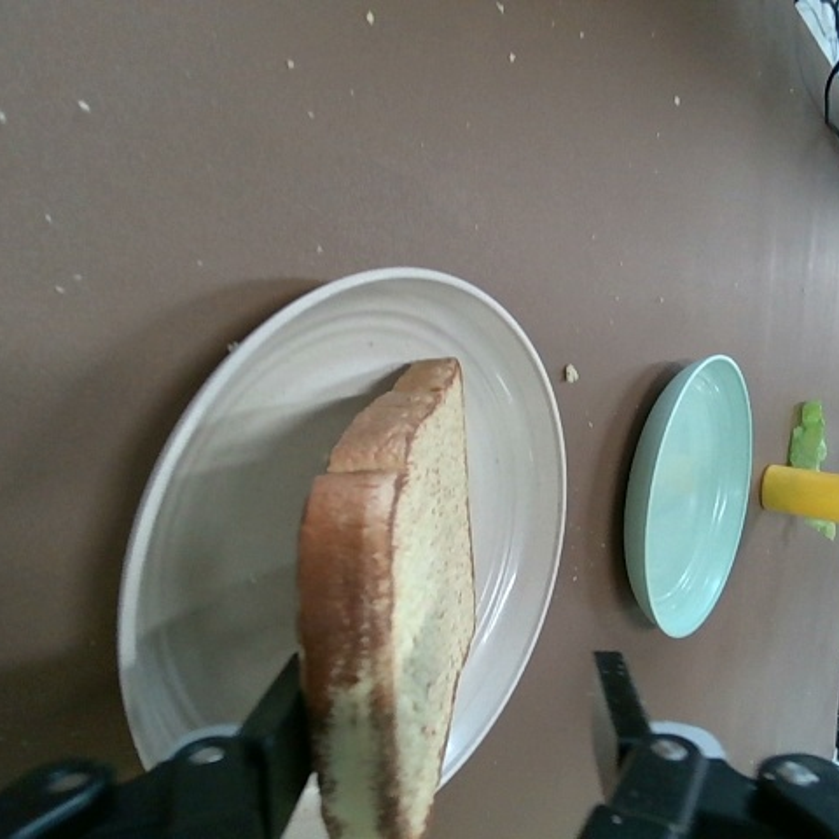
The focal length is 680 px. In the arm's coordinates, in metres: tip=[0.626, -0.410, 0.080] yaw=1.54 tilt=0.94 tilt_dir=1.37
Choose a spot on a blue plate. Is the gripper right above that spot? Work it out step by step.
Blue plate: pixel (693, 464)
Spot straight below the gripper: (425, 667)
Gap right in the picture ≈ 0.367 m
Gap up in the picture ≈ -0.047 m (measured in the arm's xy plane; from this camera angle, the point appears above the landing spot)
Picture right, in the arm's axes = (cos(yaw), sin(yaw)) = (cos(1.54), sin(1.54)) = (0.031, 1.000)
Picture up, in the arm's axes = (-sin(yaw), cos(yaw)) = (-1.000, 0.031)
Move = gap right × picture right + gap up × picture up = 0.367 × (0.031, 1.000) + (-0.047) × (-1.000, 0.031) = (0.058, 0.366) m
Target = tip + move = (0.626, -0.410) + (0.058, 0.366) = (0.684, -0.044) m
Distance to move = √(0.058² + 0.366²) = 0.371 m
Lined up (within 0.02 m)? 0.371 ≥ 0.02, so no
